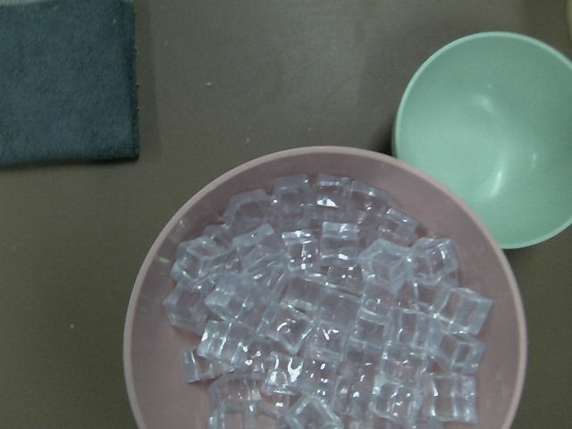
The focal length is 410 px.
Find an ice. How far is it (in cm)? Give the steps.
Location: (451, 392)
Edge pixels: (425, 398), (475, 398)
Size in the image = 475 - 425 = 50 px
Real size ≈ 2.6 cm
Distance = focal length · real size / size in the image = 410 · 2.6 / 50 = 21.3 cm
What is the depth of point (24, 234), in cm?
29.1
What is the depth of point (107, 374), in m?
0.29
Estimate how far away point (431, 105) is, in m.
0.29
